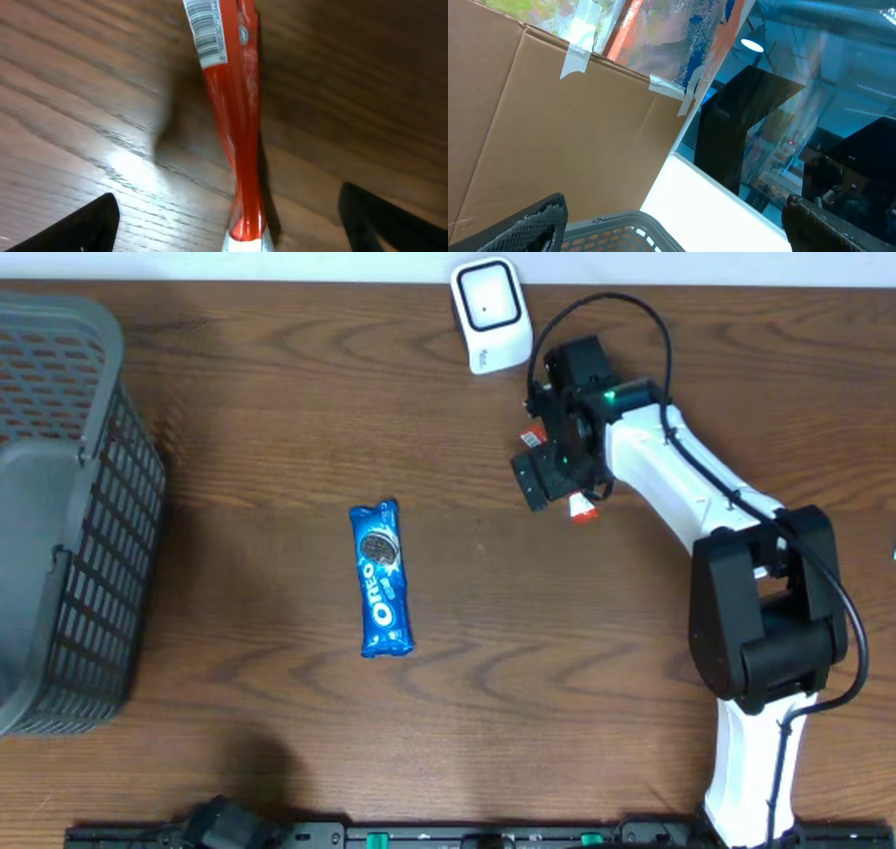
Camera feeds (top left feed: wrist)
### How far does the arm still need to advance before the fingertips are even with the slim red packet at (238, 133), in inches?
Still 1.0 inches.

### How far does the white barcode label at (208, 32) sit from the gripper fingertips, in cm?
7.6 centimeters away.

